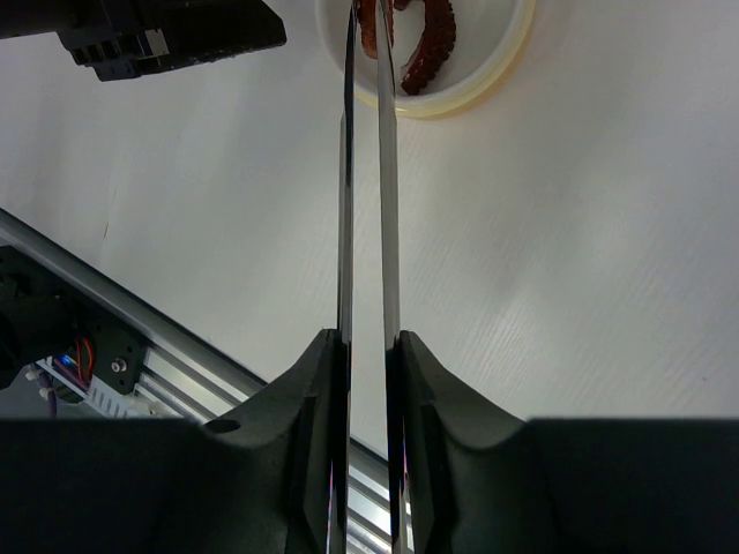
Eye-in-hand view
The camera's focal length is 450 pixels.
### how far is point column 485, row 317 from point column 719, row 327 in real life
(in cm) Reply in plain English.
From point column 719, row 327 to point column 485, row 317 it is 13.2 centimetres.

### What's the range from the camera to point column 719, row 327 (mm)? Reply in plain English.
The depth of point column 719, row 327 is 255 millimetres.

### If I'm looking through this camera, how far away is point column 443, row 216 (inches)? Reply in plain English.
From the viewpoint of this photo, point column 443, row 216 is 11.7 inches away.

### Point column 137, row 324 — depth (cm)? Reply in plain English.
Point column 137, row 324 sits 41.4 centimetres from the camera.

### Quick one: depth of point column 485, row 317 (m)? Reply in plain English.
The range from the camera to point column 485, row 317 is 0.302 metres.

